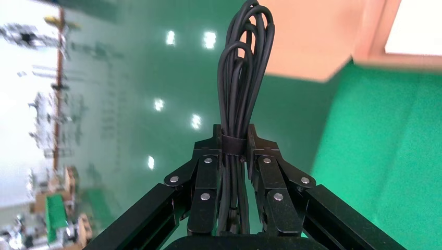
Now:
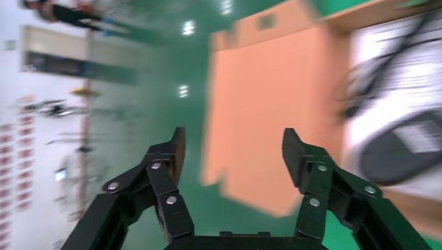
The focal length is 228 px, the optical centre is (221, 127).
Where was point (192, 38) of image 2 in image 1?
out of view
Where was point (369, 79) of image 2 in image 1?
out of view
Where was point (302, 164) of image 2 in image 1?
on the gripper
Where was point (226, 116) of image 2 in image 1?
[263, 0]
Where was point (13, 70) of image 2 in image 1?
out of view
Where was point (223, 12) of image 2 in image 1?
out of view
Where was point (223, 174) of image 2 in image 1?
hidden
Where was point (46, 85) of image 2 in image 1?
[10, 5]
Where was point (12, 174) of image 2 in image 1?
out of view
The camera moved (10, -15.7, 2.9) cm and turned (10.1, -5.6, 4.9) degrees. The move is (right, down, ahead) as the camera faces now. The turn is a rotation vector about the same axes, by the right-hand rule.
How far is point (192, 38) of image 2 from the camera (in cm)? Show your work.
In image 1: out of view, so can't triangulate
Depth by eye ~ 62.5 cm
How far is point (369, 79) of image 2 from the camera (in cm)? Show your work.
In image 1: out of view, so can't triangulate
Depth by eye ~ 28.2 cm
